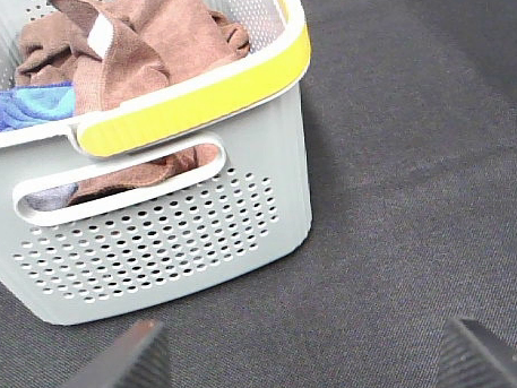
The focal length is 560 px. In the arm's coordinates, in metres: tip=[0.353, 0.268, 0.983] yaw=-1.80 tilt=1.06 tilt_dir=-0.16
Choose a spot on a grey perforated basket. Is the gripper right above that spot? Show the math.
Grey perforated basket: at (169, 243)
Where the gripper would land: below the image
Offset right in the image ≈ -0.109 m
Offset up in the image ≈ 0.174 m
Image right, in the arm's axes = (cos(yaw), sin(yaw)) = (cos(-1.80), sin(-1.80)) = (-0.227, -0.974)
Image up, in the arm's axes = (-sin(yaw), cos(yaw)) = (0.974, -0.227)
Move = offset right × image right + offset up × image up = -0.109 × (-0.227, -0.974) + 0.174 × (0.974, -0.227) = (0.194, 0.067) m
Target = tip + move = (0.353, 0.268) + (0.194, 0.067) = (0.547, 0.335) m
Length of the move = √(0.194² + 0.067²) = 0.205 m
Lined up (within 0.02 m)? 0.205 ≥ 0.02, so no
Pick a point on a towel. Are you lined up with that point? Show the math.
Towel: at (129, 34)
Where the gripper would land: below the image
Offset right in the image ≈ -0.164 m
Offset up in the image ≈ 0.374 m
Image right, in the arm's axes = (cos(yaw), sin(yaw)) = (cos(-1.80), sin(-1.80)) = (-0.227, -0.974)
Image up, in the arm's axes = (-sin(yaw), cos(yaw)) = (0.974, -0.227)
Move = offset right × image right + offset up × image up = -0.164 × (-0.227, -0.974) + 0.374 × (0.974, -0.227) = (0.402, 0.075) m
Target = tip + move = (0.353, 0.268) + (0.402, 0.075) = (0.755, 0.343) m
Length of the move = √(0.402² + 0.075²) = 0.409 m
Lined up (within 0.02 m)? 0.409 ≥ 0.02, so no
